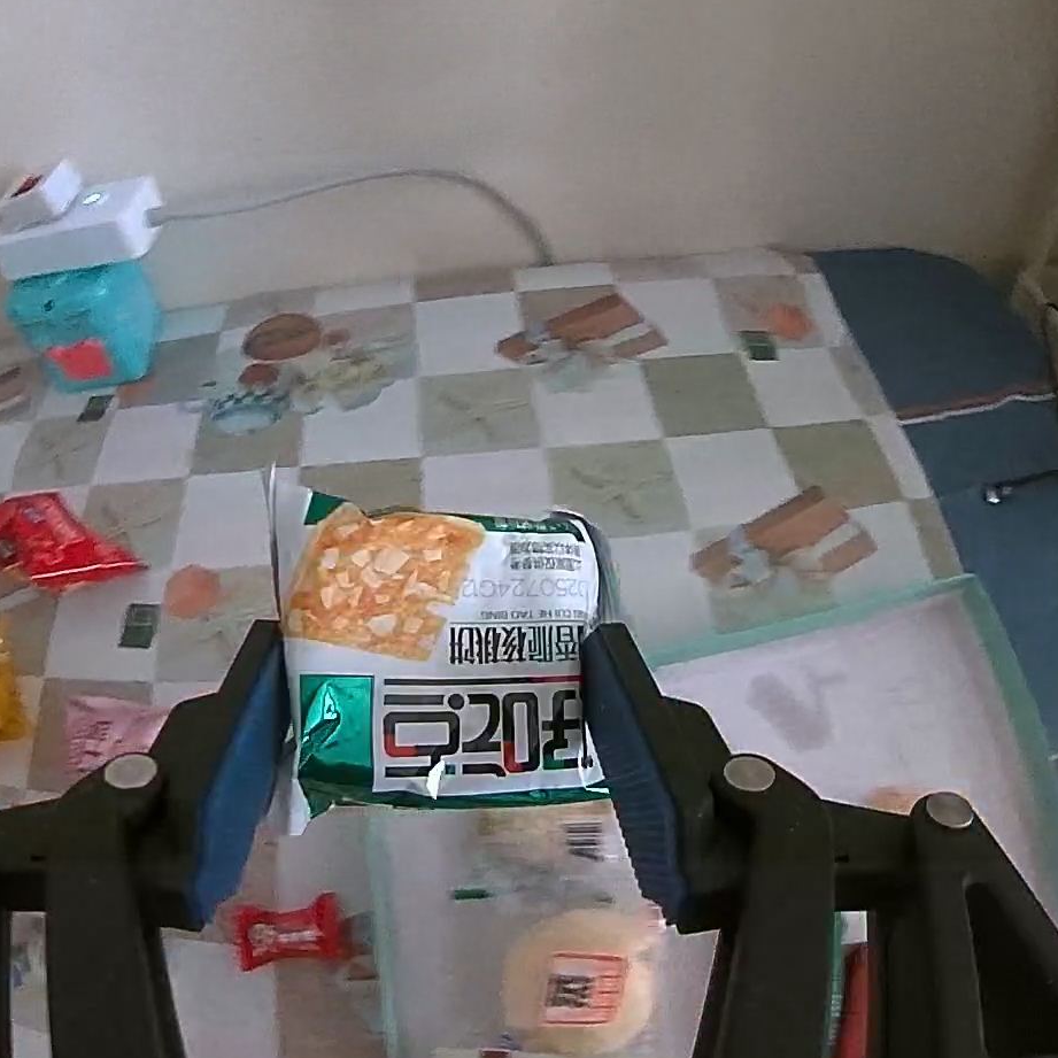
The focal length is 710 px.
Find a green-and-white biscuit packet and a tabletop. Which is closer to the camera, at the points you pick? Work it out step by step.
Green-and-white biscuit packet: at (442, 653), depth ≈ 11.2 cm
Tabletop: at (648, 445), depth ≈ 36.6 cm
Compare the depths: 11.2 < 36.6
Answer: green-and-white biscuit packet
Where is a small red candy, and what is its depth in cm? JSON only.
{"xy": [293, 926], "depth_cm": 22.2}
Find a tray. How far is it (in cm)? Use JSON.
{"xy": [981, 627], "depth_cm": 25.3}
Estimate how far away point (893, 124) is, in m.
0.384
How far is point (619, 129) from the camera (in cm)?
40.0
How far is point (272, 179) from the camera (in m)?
0.410
